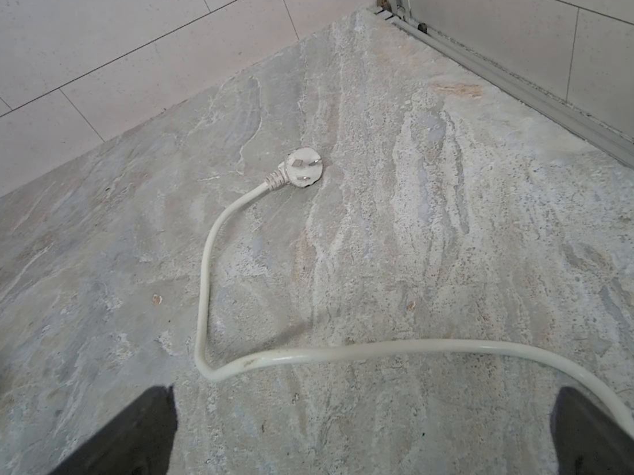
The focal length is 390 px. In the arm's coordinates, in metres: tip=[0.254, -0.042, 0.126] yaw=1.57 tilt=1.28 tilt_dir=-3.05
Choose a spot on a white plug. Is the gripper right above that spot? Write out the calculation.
White plug: at (302, 171)
Going straight down, the gripper lands: below the picture
Offset right in the picture ≈ -0.073 m
Offset up in the picture ≈ 0.216 m
Picture right, in the arm's axes = (cos(yaw), sin(yaw)) = (cos(1.57), sin(1.57)) = (0.001, 1.000)
Picture up, in the arm's axes = (-sin(yaw), cos(yaw)) = (-1.000, 0.001)
Move = offset right * picture right + offset up * picture up = -0.073 * (0.001, 1.000) + 0.216 * (-1.000, 0.001) = (-0.216, -0.073) m
New position = tip + move = (0.254, -0.042) + (-0.216, -0.073) = (0.038, -0.115) m
Length of the move = sqrt((-0.216)^2 + (-0.073)^2) = 0.228 m
Lined up (within 0.02 m)? 0.228 >= 0.02, so no
